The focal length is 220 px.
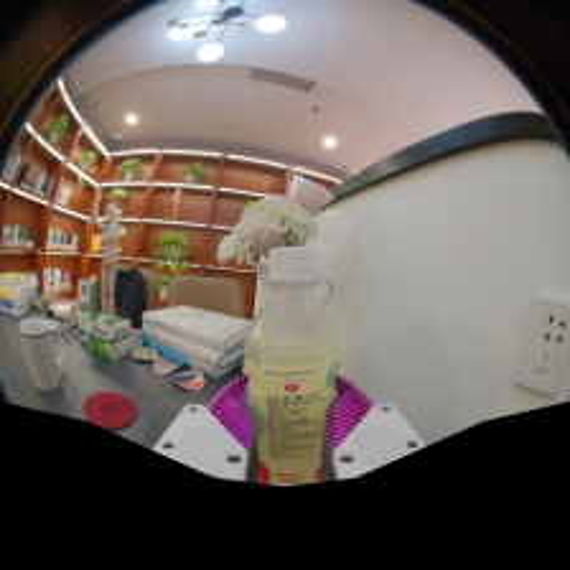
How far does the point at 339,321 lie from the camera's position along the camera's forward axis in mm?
448

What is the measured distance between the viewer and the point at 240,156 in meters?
2.21

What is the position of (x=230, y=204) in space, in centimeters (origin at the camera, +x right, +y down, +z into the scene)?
(-64.2, -90.2, 237.8)

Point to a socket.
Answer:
(543, 347)

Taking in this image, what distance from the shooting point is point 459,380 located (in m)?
0.17

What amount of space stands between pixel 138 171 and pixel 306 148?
1.99 m

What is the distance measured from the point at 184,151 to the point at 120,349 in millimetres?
2503

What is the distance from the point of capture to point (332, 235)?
506mm

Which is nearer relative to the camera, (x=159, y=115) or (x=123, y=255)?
(x=159, y=115)

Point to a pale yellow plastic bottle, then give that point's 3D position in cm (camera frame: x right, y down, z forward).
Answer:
[293,370], at (0.3, 4.0, 9.8)

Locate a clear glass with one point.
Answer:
(39,352)

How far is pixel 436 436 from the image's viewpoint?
0.556 ft

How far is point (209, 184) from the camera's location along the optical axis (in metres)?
2.27

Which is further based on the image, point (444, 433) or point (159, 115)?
point (159, 115)

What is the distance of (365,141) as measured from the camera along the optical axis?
1868 millimetres

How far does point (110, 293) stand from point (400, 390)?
0.60 m

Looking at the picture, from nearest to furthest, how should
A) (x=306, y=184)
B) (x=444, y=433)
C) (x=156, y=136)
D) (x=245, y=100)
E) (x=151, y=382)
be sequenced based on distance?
(x=444, y=433) → (x=151, y=382) → (x=306, y=184) → (x=245, y=100) → (x=156, y=136)

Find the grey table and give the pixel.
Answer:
[72, 400]

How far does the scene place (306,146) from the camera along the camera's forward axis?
2165 mm

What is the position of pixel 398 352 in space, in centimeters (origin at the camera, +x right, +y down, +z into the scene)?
(16.0, 9.8, 27.9)

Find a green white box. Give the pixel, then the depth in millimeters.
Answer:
[108, 334], 294 millimeters

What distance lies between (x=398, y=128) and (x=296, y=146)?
1.17 meters
